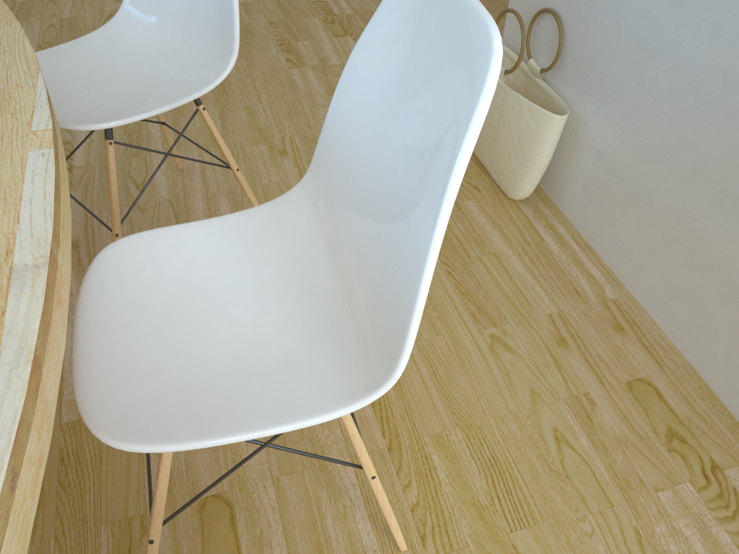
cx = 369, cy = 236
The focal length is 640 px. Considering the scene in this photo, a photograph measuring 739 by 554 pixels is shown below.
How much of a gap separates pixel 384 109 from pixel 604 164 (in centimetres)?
95

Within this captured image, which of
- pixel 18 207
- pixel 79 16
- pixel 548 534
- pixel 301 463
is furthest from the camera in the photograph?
pixel 79 16

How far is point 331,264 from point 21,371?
0.51 metres

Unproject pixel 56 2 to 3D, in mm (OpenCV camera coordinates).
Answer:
(-1381, -1034, 2819)

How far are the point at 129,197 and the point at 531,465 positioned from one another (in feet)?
4.19

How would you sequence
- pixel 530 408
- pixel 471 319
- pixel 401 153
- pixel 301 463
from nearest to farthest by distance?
pixel 401 153, pixel 301 463, pixel 530 408, pixel 471 319

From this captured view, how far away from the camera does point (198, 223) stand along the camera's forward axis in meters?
1.02

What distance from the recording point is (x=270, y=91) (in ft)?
7.50

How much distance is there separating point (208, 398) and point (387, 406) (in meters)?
0.60

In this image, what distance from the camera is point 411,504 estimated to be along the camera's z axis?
3.84 ft

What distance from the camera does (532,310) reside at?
1.54 meters

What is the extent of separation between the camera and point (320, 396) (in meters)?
0.79

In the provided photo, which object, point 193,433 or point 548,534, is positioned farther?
point 548,534

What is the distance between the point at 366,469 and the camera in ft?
3.20

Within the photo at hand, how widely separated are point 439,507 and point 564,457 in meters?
0.28

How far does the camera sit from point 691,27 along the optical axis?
1259mm

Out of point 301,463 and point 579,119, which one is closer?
point 301,463

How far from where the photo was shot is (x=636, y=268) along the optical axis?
5.09 feet

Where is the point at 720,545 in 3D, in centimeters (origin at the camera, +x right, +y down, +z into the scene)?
(62, 55, 113)

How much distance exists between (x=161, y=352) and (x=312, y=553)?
499 millimetres

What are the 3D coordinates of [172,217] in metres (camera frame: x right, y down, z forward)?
(-0.54, -0.05, 1.76)

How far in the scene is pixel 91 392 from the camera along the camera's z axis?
0.78 m

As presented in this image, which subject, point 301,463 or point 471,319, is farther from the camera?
point 471,319
